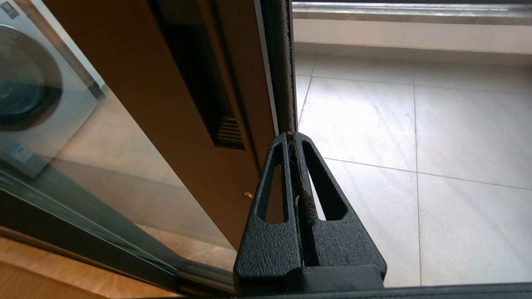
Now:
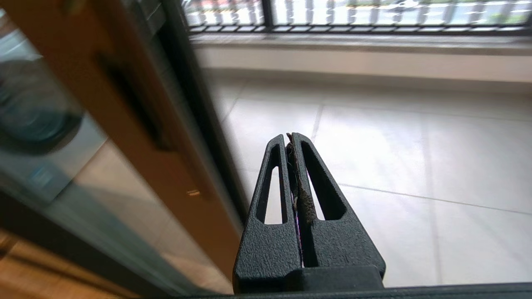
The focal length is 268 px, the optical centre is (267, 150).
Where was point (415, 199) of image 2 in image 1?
[401, 173]
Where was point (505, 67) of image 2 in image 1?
[501, 37]
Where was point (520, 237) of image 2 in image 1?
[500, 209]
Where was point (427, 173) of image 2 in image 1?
[414, 147]
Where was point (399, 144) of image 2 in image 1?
[388, 118]
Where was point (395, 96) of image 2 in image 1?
[387, 69]
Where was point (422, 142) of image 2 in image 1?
[411, 116]
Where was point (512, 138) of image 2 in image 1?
[501, 112]
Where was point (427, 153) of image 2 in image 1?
[417, 126]
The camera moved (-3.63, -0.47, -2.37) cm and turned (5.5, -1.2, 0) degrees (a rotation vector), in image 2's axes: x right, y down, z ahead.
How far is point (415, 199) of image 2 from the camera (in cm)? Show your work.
Same point in image 1: (401, 173)
Lens distortion: small
Corrected for the turn = (401, 173) rotated by (-5.5, 1.2, 0) degrees = (410, 200)
Parallax in x = 410 - 415 = -5 px, too small to triangulate
Estimated depth ≈ 124.4 cm
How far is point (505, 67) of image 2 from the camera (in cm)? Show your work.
Same point in image 1: (501, 37)
Lens distortion: too large to triangulate
Estimated depth ≈ 141.3 cm
